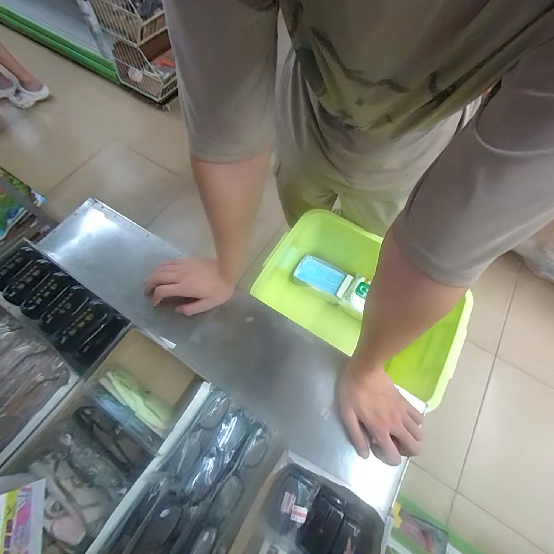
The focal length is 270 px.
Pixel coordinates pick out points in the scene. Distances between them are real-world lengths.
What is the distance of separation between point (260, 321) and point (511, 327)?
1.605 metres

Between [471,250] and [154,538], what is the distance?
1.625ft

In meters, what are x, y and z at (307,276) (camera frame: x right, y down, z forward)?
(0.106, -0.001, 0.935)

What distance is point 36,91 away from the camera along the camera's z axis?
5.328ft

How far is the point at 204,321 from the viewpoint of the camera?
51.6 centimetres

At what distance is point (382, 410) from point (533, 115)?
15.88 inches

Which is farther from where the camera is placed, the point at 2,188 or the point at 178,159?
the point at 178,159

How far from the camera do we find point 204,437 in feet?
1.343

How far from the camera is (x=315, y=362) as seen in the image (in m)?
0.494

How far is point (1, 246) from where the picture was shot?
3.611 ft

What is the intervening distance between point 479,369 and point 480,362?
1.45 inches

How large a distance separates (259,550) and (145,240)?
0.553 meters

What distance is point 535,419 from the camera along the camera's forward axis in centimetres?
130.6

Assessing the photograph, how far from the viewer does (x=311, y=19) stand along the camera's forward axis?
233 mm

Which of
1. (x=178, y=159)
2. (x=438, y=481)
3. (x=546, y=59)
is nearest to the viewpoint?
(x=546, y=59)

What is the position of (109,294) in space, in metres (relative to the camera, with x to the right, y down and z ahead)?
(-0.320, 0.034, 0.514)

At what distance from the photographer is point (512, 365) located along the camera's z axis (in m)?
1.385

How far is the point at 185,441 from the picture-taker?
394mm

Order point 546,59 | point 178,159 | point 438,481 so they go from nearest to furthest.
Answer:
point 546,59 < point 438,481 < point 178,159

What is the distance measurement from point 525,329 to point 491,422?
1.705 ft

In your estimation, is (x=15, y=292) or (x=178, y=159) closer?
(x=15, y=292)

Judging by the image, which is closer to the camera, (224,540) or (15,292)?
(224,540)

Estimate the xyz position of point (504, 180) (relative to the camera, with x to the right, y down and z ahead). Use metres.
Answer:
(0.156, -0.066, 0.185)
